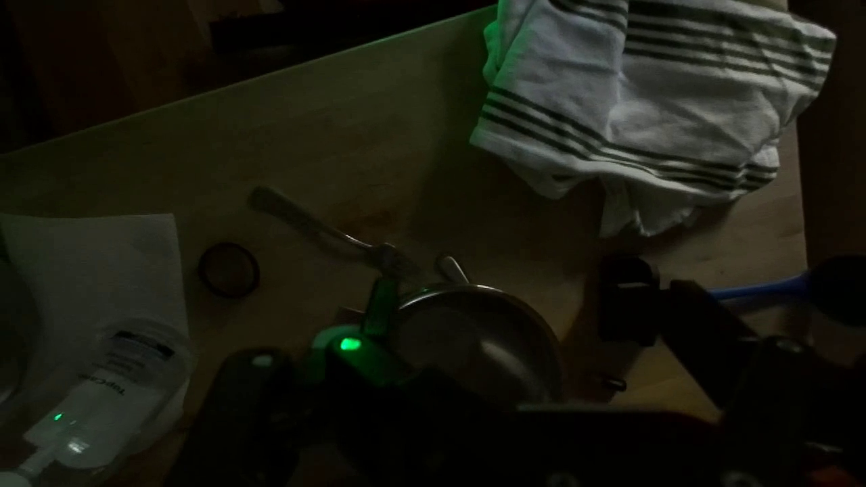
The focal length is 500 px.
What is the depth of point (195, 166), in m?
0.493
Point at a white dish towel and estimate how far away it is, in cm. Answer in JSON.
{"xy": [651, 92], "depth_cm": 47.7}
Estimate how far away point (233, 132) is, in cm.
48.7
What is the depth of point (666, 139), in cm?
48.5
